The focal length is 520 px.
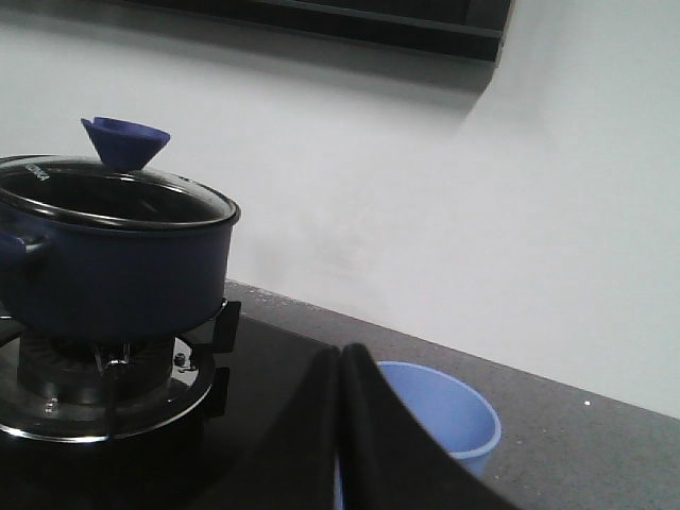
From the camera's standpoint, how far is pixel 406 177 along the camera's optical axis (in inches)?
22.73

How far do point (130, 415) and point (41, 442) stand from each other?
2.07 inches

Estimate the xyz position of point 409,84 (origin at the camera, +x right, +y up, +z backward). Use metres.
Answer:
(0.070, 0.171, -0.560)

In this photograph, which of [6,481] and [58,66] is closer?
[6,481]

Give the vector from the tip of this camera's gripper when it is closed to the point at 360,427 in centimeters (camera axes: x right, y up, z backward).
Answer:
(0.2, 0.4, 3.7)

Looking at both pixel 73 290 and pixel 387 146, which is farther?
pixel 387 146

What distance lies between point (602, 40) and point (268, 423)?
460mm

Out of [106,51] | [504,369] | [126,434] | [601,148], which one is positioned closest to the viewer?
[126,434]

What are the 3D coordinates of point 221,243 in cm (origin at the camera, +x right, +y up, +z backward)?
(-8.5, 0.0, -36.1)

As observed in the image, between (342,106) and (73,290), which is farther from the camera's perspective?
(342,106)

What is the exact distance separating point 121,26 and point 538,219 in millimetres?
543

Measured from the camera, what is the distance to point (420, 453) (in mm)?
72

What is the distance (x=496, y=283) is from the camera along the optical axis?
571mm

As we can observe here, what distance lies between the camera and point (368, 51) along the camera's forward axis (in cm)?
56.6

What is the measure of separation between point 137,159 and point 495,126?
1.172ft

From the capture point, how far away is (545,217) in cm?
54.5

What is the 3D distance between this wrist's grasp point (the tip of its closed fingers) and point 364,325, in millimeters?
488

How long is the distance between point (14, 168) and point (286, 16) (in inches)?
11.91

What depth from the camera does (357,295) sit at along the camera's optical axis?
62.1 cm

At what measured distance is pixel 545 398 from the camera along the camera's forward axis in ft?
1.713

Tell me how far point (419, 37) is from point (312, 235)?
0.253 meters

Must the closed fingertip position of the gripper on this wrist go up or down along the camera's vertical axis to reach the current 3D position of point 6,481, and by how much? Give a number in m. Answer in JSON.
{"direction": "down", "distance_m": 0.102}

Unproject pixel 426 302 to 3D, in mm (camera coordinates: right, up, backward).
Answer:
(95, -67, -598)

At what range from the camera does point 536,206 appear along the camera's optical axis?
1.787 ft

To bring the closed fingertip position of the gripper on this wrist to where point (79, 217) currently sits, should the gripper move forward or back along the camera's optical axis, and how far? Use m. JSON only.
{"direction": "forward", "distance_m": 0.162}

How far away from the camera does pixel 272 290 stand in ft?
2.148

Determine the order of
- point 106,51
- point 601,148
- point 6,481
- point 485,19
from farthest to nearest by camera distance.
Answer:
point 106,51
point 601,148
point 485,19
point 6,481
